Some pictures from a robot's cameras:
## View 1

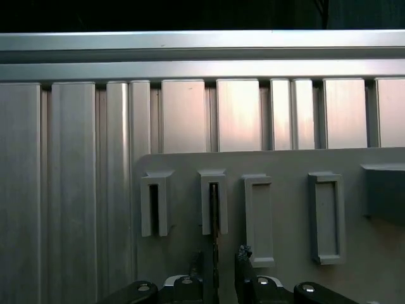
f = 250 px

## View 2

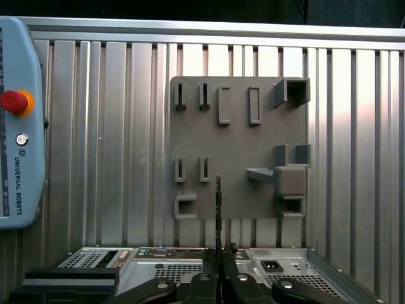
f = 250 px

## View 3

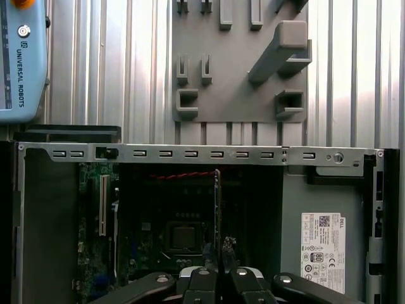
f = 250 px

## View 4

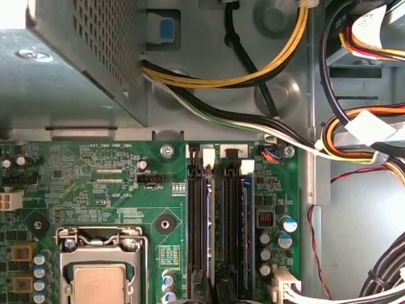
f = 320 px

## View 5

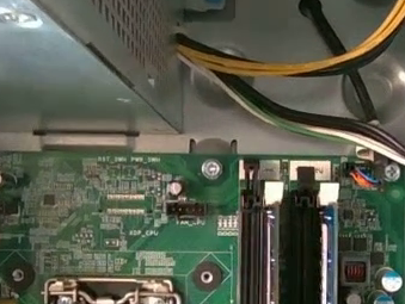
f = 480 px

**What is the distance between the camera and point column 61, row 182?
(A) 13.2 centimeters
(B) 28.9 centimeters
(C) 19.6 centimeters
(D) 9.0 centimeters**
(C) 19.6 centimeters

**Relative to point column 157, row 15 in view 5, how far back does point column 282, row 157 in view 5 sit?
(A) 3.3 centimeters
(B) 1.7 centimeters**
(A) 3.3 centimeters

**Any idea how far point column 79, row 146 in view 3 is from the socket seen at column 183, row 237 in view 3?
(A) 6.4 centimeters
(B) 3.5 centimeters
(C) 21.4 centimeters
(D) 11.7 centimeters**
(C) 21.4 centimeters

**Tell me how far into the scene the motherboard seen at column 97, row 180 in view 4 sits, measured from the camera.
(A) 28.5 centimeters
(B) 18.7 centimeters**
(B) 18.7 centimeters

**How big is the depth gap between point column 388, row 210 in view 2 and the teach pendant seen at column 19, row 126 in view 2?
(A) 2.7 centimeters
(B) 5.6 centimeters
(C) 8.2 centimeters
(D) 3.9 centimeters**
(B) 5.6 centimeters

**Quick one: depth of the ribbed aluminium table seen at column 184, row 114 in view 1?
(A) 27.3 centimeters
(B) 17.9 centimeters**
(B) 17.9 centimeters

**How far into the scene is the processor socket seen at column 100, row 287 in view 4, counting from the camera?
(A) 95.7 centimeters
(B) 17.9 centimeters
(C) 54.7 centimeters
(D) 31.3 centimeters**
(B) 17.9 centimeters

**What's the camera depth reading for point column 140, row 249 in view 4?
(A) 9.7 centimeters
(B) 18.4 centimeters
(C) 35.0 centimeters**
(B) 18.4 centimeters

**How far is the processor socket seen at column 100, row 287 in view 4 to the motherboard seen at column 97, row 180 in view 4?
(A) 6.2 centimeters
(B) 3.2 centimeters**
(A) 6.2 centimeters

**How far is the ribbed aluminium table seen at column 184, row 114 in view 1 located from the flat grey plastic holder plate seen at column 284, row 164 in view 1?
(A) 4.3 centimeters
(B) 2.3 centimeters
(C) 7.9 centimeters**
(C) 7.9 centimeters

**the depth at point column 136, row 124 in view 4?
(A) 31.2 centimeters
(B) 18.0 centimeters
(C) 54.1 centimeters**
(B) 18.0 centimeters

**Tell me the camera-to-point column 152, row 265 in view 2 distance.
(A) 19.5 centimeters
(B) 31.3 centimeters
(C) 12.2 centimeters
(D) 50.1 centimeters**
(B) 31.3 centimeters

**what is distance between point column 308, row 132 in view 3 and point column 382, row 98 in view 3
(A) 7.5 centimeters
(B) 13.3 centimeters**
(B) 13.3 centimeters

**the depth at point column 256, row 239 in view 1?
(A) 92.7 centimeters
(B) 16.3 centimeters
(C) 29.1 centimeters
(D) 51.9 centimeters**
(B) 16.3 centimeters

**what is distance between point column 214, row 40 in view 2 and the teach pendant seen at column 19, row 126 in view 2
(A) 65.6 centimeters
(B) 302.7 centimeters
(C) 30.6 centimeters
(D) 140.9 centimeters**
(C) 30.6 centimeters

